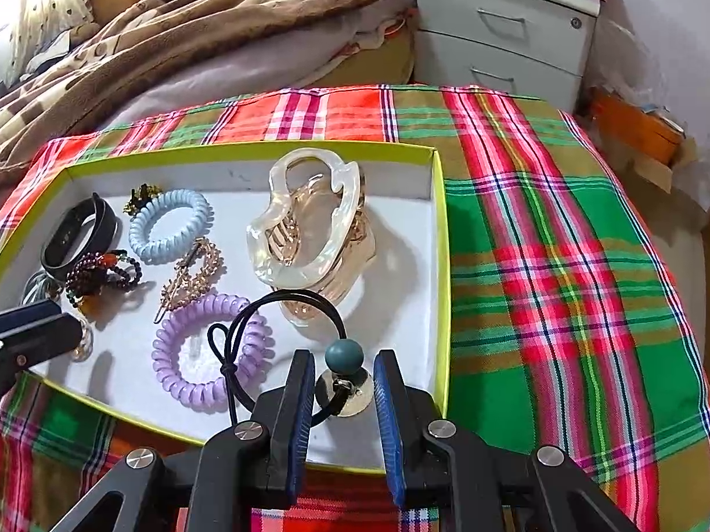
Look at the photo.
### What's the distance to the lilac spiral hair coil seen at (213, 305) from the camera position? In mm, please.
154mm.

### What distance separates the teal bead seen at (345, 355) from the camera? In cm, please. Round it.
12cm.

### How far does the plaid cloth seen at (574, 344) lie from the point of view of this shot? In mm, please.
132mm.

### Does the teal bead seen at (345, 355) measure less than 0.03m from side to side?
Yes.

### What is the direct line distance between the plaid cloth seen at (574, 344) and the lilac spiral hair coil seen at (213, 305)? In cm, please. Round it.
16cm.

